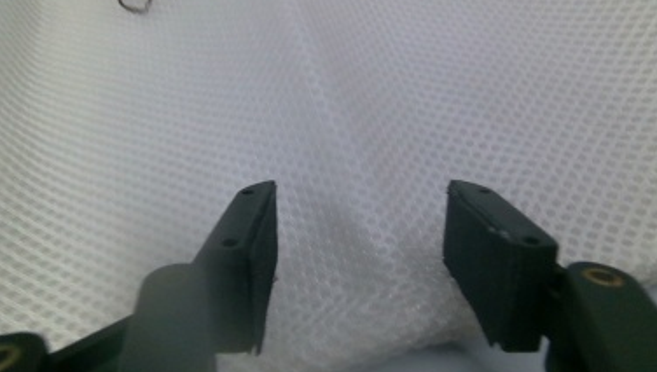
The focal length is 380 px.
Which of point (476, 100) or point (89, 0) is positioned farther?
point (89, 0)

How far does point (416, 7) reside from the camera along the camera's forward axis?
0.553 ft

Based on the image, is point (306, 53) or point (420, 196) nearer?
point (420, 196)

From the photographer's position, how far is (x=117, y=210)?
0.118 m

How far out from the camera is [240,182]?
12.2cm

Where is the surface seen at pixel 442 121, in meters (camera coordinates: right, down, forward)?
(0.039, -0.022, 0.128)

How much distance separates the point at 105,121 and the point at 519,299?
153 mm

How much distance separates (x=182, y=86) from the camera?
0.527 ft

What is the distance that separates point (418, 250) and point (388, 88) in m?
0.068

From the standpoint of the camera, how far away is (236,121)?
141 mm

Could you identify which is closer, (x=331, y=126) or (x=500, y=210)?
(x=500, y=210)

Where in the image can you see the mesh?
[395,82]

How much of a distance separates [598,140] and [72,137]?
18.0cm

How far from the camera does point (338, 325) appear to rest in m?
0.092

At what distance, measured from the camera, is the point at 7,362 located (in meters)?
0.052

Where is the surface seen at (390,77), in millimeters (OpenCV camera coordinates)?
(24, -41, 145)

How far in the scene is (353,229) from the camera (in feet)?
0.340

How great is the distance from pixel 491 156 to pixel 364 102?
0.156ft
